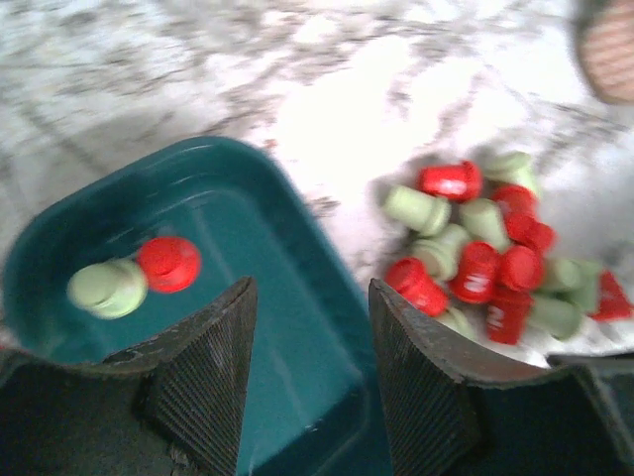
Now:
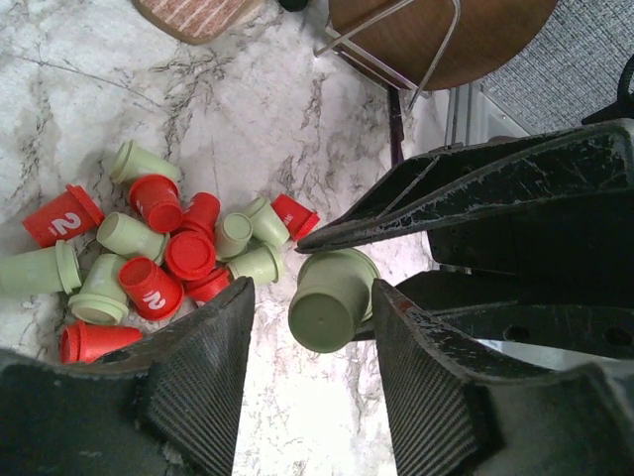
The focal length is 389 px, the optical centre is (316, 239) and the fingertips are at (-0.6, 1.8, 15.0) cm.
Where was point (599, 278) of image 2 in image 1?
out of view
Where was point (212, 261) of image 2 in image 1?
[533, 285]
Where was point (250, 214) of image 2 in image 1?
[578, 269]
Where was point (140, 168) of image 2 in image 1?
[519, 178]
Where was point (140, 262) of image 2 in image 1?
[487, 248]
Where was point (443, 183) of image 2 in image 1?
out of view
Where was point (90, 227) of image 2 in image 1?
[460, 199]
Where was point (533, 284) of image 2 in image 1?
out of view
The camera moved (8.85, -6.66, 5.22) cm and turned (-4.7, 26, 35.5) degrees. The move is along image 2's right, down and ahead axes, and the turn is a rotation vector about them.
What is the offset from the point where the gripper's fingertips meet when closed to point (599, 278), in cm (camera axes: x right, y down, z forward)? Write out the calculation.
Match in image 1: out of view, so can't triangulate
Estimated depth ≈ 14.8 cm
Right of the camera = (x - centre x) · depth / focal length = (599 - 316) · 14.8 / 389 = 10.8 cm
Down from the camera = (y - centre y) · depth / focal length = (278 - 239) · 14.8 / 389 = 1.5 cm
From the fingertips = (right, down, depth) - fingertips = (10.8, 1.5, 14.8) - (-0.6, 1.8, 15.0) = (11.4, -0.3, -0.2) cm
Between the fingers? no
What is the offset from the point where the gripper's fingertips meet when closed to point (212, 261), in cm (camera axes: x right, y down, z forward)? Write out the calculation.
Match in image 1: (533, 285)
Lens distortion: small
With the camera's turn undone = (533, 285) rotated by (4.7, -26, -35.5) degrees = (327, 182)
Parallax in x = 327 - 212 = 115 px
Pixels from centre = 327 - 316 = 11 px
Depth = (focal length · move right - pixels from centre · move ahead) / parallax = (389 · 8.85 - 11 · 5.22) / 115 = (3442.65 - 57.42) / 115 = 3385.23 / 115 = 29.4 cm
Right of the camera = (x - centre x) · depth / focal length = (212 - 316) · 29.4 / 389 = -7.9 cm
Down from the camera = (y - centre y) · depth / focal length = (261 - 239) · 29.4 / 389 = 1.7 cm
From the fingertips = (right, down, depth) - fingertips = (-7.9, 1.7, 29.4) - (-0.6, 1.8, 15.0) = (-7.3, -0.1, 14.4) cm
Between the fingers? no
